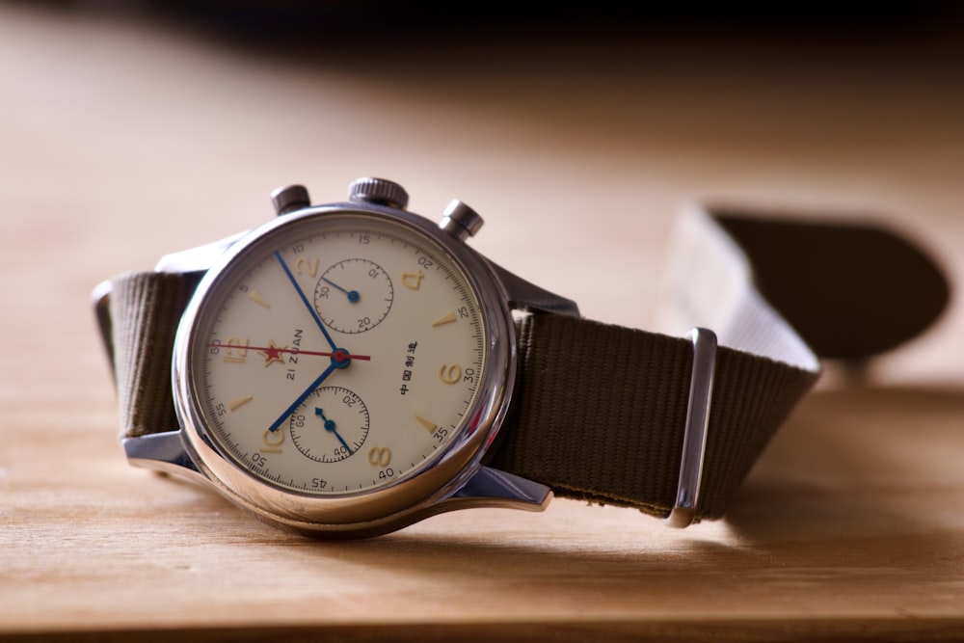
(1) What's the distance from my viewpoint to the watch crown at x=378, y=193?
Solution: approx. 0.176 m
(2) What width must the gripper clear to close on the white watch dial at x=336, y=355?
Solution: approx. 0.033 m
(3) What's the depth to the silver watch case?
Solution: approx. 0.164 m
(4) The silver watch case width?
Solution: approx. 0.037 m
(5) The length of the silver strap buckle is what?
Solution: approx. 0.022 m
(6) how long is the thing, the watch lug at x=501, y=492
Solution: approx. 0.011 m
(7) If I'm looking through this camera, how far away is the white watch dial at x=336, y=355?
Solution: approx. 0.169 m
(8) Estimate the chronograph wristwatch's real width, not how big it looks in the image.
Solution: approx. 0.034 m
